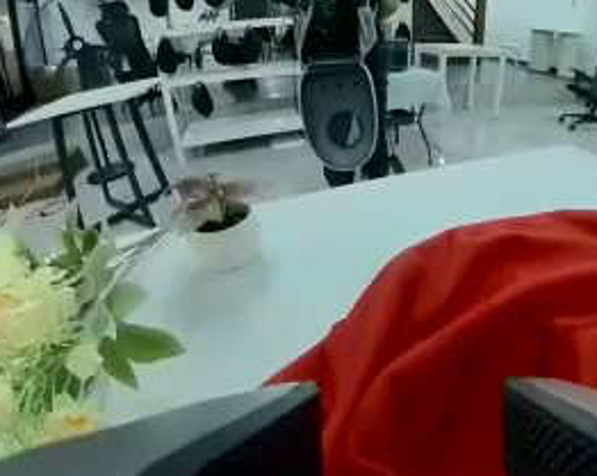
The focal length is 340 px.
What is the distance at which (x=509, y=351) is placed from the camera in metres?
0.145

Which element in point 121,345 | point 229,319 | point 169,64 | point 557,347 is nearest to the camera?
point 557,347

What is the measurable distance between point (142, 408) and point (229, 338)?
73 mm

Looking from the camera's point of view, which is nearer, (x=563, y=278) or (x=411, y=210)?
(x=563, y=278)

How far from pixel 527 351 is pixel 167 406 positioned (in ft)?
0.695

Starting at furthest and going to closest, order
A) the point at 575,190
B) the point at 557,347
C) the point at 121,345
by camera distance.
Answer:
the point at 575,190 > the point at 121,345 > the point at 557,347

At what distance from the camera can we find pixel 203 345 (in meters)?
0.247

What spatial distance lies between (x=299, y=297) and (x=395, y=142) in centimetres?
269.6

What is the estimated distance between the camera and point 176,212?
10.83 inches

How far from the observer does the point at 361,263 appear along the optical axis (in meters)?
0.294

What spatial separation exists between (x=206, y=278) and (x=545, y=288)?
0.846 feet

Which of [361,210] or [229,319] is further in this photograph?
[361,210]

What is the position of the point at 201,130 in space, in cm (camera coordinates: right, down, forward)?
(-84.5, -88.5, 294.9)

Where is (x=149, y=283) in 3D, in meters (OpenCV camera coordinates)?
(-0.129, 0.039, 0.306)

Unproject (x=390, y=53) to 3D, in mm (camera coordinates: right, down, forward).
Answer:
(536, -1200, 1986)

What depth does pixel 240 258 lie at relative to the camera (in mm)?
302

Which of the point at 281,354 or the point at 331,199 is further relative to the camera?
the point at 331,199

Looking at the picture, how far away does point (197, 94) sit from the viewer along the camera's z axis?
8.392 feet

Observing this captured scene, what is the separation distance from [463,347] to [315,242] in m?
0.203

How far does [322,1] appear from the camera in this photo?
3.986ft

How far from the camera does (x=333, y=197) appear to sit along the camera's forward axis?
0.394 metres

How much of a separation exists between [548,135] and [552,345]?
3480mm

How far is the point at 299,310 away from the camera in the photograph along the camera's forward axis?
26.0cm
